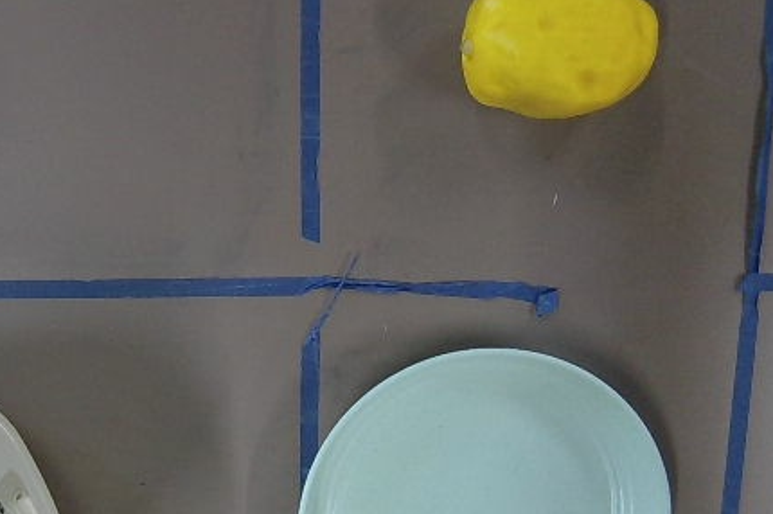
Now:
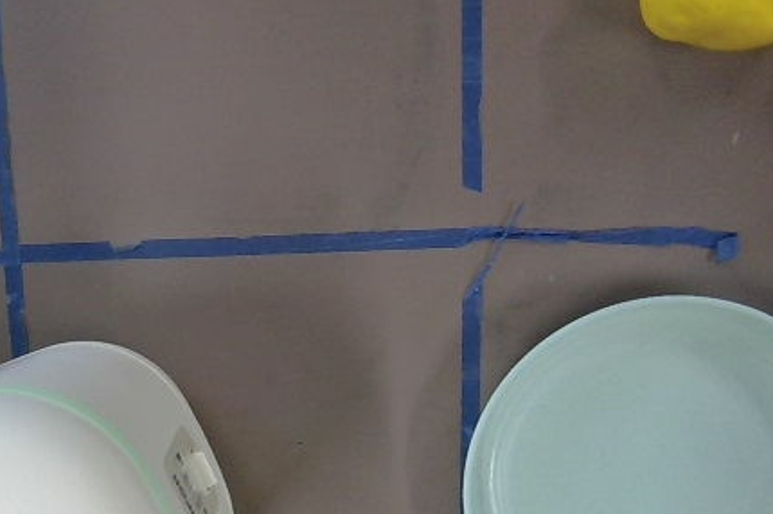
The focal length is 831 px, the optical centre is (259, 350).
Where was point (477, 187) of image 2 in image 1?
[315, 238]
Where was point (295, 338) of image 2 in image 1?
[138, 381]
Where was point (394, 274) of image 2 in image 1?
[235, 320]
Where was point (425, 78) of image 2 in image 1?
[264, 132]
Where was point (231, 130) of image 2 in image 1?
[74, 174]
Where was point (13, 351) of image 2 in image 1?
out of view
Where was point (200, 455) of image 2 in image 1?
[27, 501]
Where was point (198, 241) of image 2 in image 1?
[41, 283]
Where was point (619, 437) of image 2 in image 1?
[448, 481]
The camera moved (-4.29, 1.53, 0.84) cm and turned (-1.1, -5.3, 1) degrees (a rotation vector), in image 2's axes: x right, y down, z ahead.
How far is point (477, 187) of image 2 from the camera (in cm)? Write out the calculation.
Match in image 1: (315, 238)
Lens distortion: small
Without the rotation = (315, 238) rotated by (1.1, 5.3, -1) degrees = (391, 219)
Disparity in x = 391 - 477 = -86 px
Pixels from centre = 391 - 259 = 132 px
Depth = (focal length * move right - pixels from centre * move ahead) / disparity = (831 * (-4.29) - 132 * 0.84) / (-86) = (-3564.99 - 110.88) / (-86) = -3675.87 / (-86) = 42.7 cm
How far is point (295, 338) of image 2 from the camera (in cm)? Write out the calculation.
Match in image 1: (138, 381)
Lens distortion: small
Without the rotation = (138, 381) rotated by (1.1, 5.3, -1) degrees = (216, 366)
Disparity in x = 216 - 295 = -79 px
Pixels from centre = 216 - 259 = -43 px
Depth = (focal length * move right - pixels from centre * move ahead) / disparity = (831 * (-4.29) - (-43) * 0.84) / (-79) = (-3564.99 - (-36.12)) / (-79) = -3528.87 / (-79) = 44.7 cm
